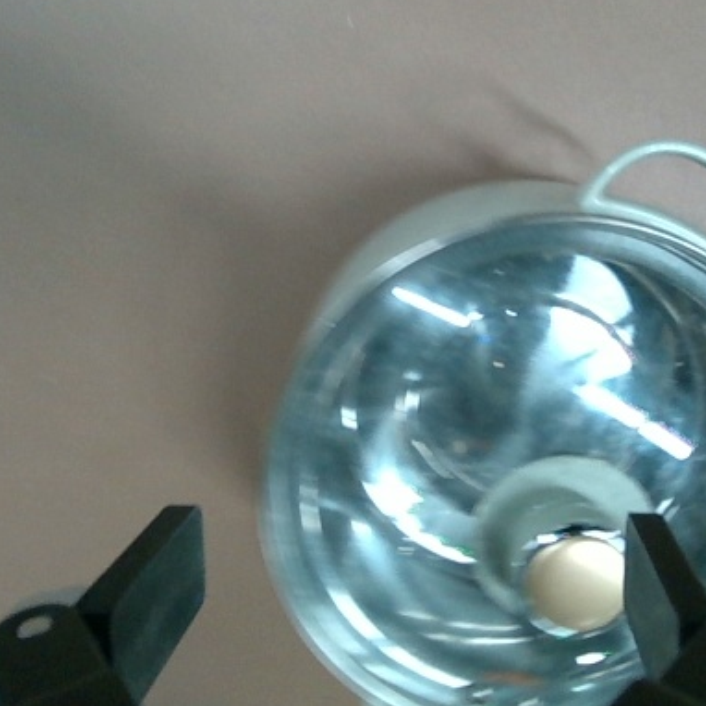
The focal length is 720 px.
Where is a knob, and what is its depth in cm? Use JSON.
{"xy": [575, 577], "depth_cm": 23.7}
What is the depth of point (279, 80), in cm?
38.9
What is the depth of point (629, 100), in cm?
39.9
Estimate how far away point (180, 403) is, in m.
0.42
